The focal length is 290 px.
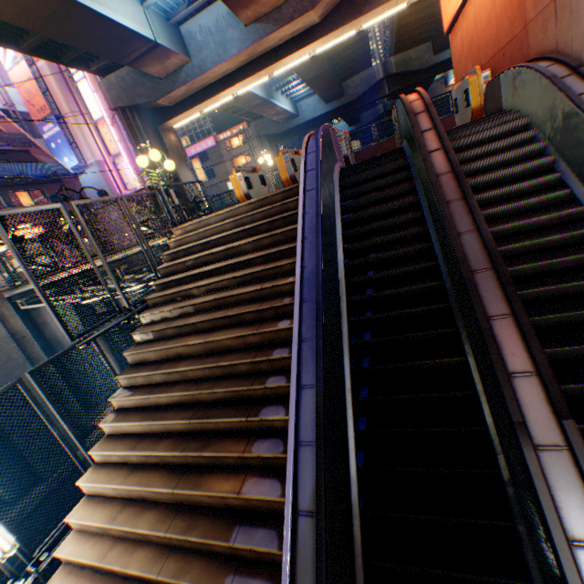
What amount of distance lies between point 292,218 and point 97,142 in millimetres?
33102

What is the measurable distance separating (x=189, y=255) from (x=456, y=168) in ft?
18.7

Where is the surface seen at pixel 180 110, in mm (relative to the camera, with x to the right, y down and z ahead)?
(-6735, -10914, 17594)

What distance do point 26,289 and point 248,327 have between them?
1107 centimetres

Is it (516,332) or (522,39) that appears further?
(522,39)

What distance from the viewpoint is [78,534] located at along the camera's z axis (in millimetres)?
4375

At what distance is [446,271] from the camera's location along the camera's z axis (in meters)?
4.12

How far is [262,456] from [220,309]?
2709 millimetres

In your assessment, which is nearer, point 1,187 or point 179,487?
point 179,487

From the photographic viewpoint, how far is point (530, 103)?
497 centimetres

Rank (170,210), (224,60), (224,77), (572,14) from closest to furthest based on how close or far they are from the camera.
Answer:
(572,14)
(170,210)
(224,60)
(224,77)

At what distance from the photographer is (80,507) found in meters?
4.50

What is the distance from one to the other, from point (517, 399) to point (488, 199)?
3670 millimetres

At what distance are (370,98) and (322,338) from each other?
125ft

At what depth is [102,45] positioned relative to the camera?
11.8m

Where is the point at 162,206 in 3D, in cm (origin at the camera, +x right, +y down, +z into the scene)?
(-350, -231, 791)

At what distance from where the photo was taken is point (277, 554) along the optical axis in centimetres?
313

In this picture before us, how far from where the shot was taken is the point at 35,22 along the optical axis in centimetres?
970

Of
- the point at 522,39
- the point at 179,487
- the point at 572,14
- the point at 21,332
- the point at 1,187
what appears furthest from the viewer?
the point at 1,187

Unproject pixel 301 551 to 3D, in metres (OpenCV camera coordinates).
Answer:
(0.08, 2.20, 2.48)

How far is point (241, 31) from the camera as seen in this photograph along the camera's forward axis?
13945 mm

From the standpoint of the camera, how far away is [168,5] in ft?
43.5

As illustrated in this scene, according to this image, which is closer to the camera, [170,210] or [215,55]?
[170,210]
